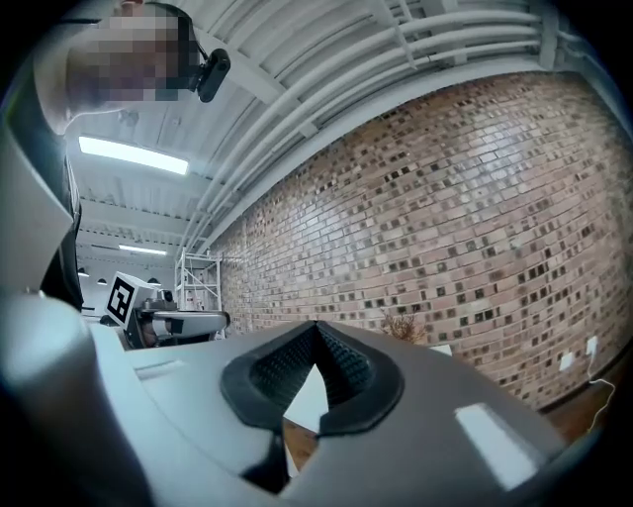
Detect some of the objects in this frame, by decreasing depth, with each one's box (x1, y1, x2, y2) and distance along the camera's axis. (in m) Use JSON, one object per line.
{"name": "white metal scaffold", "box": [174, 249, 223, 311], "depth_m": 2.440}
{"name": "dried brown plant", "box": [381, 311, 427, 344], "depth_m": 0.537}

